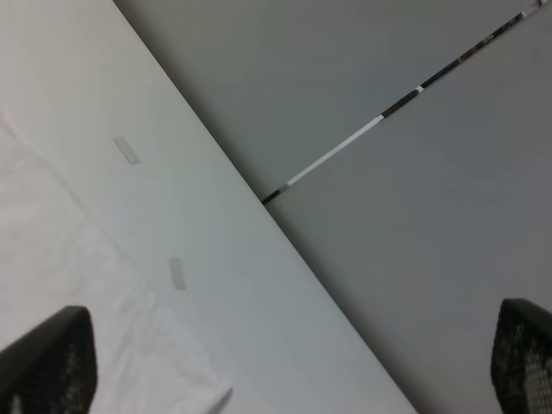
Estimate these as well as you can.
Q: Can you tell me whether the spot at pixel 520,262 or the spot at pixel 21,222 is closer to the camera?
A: spot at pixel 21,222
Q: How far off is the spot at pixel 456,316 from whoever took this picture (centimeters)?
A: 60.5
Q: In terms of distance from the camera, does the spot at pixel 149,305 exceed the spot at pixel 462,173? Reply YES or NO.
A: NO
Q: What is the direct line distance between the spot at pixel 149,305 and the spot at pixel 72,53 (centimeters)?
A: 27.6
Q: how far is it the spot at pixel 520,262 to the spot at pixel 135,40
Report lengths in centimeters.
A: 49.4
